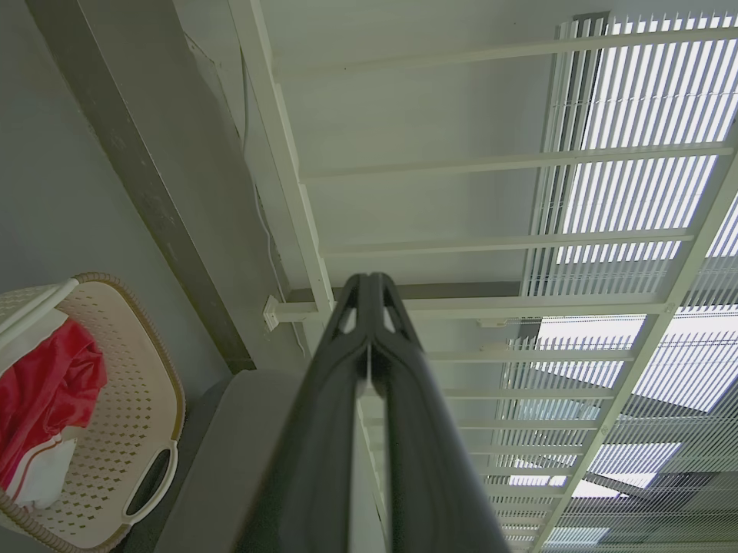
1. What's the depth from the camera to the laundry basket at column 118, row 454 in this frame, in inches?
approx. 19.6 in
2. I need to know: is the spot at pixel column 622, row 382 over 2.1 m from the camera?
no
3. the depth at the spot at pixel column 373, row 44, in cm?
approx. 78.3 cm
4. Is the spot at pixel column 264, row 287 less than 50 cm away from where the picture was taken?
no
